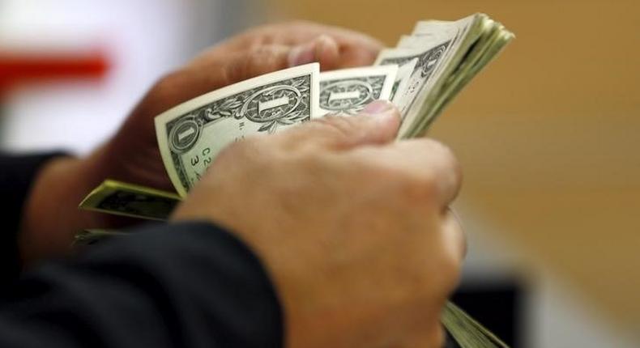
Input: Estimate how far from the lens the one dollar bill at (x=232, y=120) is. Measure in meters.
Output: Looks like 0.595m.
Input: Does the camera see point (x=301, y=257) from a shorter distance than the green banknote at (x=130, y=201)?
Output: Yes.
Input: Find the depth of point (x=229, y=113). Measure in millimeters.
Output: 596mm from the camera.
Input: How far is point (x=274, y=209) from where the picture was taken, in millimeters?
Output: Around 470mm.
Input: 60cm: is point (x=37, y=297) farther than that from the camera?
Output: No.
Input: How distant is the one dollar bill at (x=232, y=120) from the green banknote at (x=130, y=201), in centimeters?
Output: Around 5.5cm, point to point.
